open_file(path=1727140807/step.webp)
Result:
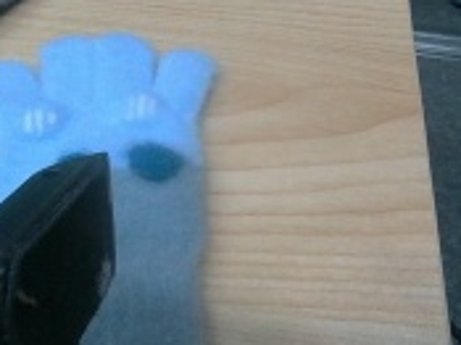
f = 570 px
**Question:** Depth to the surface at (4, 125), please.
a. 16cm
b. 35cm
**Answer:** a. 16cm

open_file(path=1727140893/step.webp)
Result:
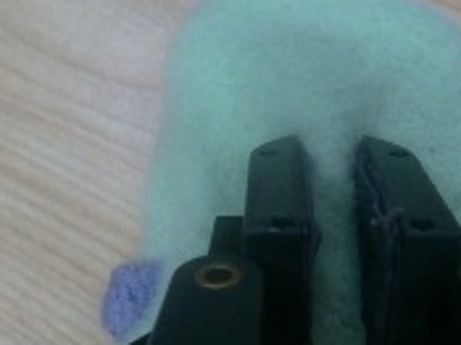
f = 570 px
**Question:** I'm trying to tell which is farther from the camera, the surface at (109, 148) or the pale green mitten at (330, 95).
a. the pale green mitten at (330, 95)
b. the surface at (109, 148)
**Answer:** b. the surface at (109, 148)

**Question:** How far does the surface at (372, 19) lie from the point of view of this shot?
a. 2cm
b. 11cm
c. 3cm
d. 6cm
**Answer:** b. 11cm

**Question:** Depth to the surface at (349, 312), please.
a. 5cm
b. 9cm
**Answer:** b. 9cm

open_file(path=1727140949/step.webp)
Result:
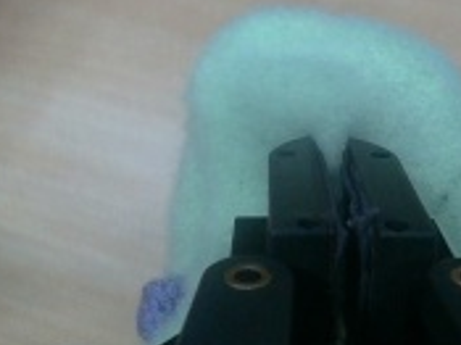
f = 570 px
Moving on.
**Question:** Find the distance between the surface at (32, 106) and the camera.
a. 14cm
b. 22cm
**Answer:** b. 22cm

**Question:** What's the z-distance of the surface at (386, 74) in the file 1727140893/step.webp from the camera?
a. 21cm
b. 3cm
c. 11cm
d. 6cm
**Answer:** c. 11cm

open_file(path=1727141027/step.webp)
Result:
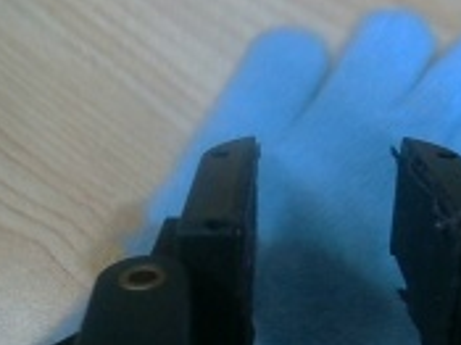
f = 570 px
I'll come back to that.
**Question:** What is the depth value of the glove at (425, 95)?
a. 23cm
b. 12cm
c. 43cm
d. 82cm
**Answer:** b. 12cm

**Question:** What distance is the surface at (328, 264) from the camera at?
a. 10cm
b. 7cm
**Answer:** a. 10cm

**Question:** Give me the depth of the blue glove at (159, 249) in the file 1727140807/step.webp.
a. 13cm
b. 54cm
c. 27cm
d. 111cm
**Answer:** a. 13cm

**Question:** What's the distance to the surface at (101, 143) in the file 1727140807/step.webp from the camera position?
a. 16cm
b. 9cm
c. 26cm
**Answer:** a. 16cm

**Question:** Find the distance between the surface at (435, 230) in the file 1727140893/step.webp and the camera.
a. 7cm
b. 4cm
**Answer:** a. 7cm

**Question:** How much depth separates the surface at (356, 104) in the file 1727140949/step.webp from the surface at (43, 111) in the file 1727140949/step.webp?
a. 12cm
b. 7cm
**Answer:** a. 12cm

